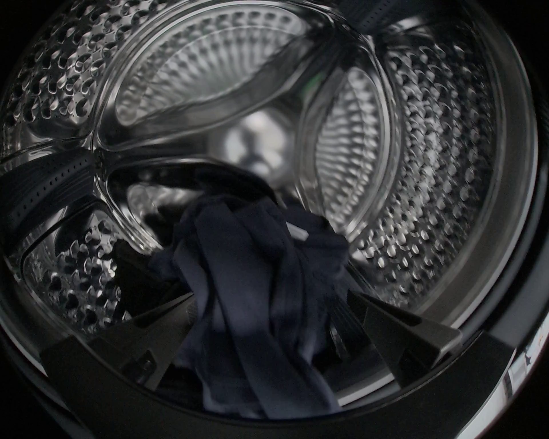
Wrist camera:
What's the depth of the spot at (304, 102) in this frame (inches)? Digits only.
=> 5.3
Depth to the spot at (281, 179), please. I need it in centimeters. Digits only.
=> 17.9
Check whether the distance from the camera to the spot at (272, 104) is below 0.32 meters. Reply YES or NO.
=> YES
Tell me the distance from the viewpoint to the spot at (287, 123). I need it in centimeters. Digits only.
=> 14.4
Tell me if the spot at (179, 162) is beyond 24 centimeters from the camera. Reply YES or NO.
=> NO
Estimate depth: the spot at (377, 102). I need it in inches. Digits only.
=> 6.6
